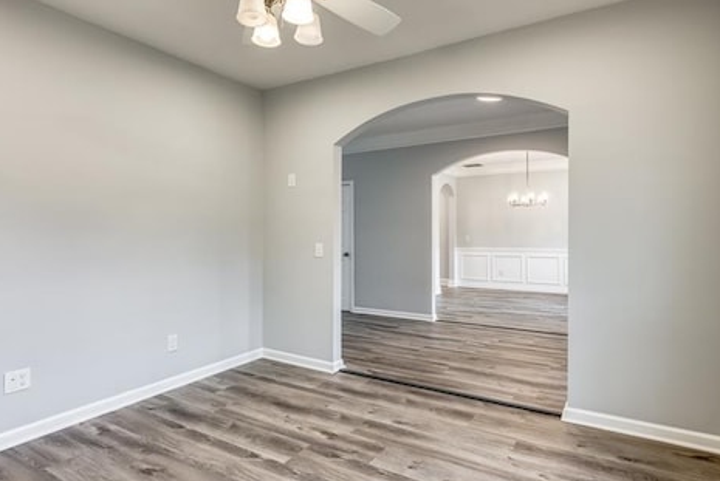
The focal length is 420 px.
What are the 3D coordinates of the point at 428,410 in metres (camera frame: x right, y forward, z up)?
(0.47, 2.97, -1.16)

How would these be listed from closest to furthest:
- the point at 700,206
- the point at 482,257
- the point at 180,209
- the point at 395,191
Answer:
the point at 700,206 → the point at 180,209 → the point at 395,191 → the point at 482,257

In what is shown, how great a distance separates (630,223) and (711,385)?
0.97 meters

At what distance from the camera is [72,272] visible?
8.99 feet

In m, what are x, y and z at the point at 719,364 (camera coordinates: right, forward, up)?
(1.96, 2.34, -0.67)

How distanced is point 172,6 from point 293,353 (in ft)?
9.60

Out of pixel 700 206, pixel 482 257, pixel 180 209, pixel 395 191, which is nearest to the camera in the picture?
pixel 700 206

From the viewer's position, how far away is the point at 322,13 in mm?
2608

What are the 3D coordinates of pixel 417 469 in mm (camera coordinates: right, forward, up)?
(295, 2247, -1176)

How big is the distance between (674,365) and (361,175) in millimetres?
4783

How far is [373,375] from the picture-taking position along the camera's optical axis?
3.68m

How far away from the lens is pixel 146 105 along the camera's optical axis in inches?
123

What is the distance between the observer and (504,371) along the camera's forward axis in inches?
149

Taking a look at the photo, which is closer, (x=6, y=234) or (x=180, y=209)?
(x=6, y=234)

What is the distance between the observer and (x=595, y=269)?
2654 mm

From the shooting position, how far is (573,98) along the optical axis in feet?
8.80

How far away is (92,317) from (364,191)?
14.1ft

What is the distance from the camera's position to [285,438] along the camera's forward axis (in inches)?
102

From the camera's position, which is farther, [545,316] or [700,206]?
[545,316]

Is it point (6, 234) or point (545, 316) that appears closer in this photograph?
point (6, 234)

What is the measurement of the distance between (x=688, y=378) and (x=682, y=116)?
1485mm

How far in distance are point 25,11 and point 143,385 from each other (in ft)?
8.43

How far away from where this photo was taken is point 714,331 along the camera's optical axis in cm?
235
